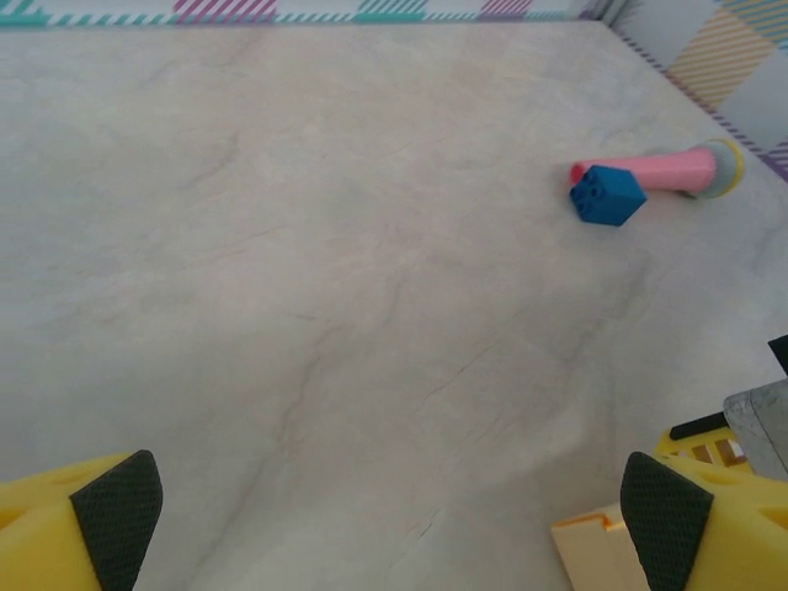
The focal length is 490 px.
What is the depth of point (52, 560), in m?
0.065
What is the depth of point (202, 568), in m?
0.177
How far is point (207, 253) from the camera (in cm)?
25.4
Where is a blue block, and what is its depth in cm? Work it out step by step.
Position in the image: (606, 197)
Endpoints: (582, 219), (630, 172)
Span in the image = sqrt((630 - 582)^2 + (219 - 172)^2) = 67 px
Physical span: about 5.2 cm
Distance = focal length * physical span / span in the image = 490 * 5.2 / 67 = 38.0 cm
